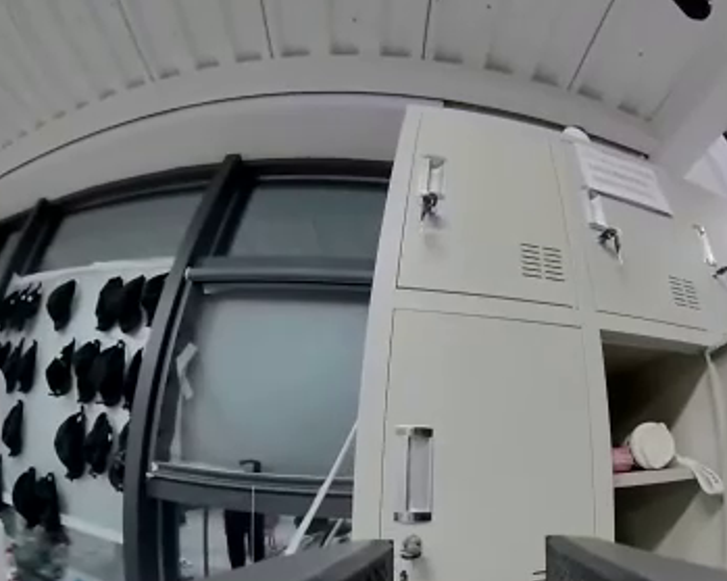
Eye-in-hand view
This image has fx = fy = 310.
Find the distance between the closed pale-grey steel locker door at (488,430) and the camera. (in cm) Roughly 30.9 cm from the viewpoint.
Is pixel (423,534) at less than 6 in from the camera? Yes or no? no
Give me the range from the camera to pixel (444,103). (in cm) Around 143.4 cm.
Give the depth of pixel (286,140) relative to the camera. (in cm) The depth is 166.0 cm.
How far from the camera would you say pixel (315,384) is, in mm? Looks like 1155 mm.
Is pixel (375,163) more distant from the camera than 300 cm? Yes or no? no
